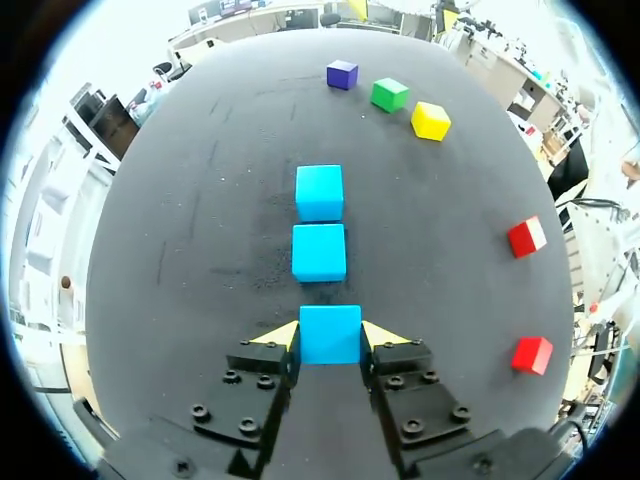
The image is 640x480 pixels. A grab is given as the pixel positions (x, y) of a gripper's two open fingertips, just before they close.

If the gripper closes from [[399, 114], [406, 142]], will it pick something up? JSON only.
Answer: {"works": false, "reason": "misses"}

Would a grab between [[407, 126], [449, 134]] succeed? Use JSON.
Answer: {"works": true}

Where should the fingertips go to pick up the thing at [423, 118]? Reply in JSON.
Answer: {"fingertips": [[401, 117], [452, 139]]}

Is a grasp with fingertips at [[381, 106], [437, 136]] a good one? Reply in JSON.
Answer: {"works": false, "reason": "finger_hits_object"}

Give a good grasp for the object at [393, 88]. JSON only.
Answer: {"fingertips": [[364, 89], [417, 111]]}

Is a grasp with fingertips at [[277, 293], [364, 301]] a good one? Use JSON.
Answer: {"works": false, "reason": "slips"}

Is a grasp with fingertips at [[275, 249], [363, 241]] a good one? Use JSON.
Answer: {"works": true}

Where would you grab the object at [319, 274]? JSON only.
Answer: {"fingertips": [[282, 259], [357, 257]]}

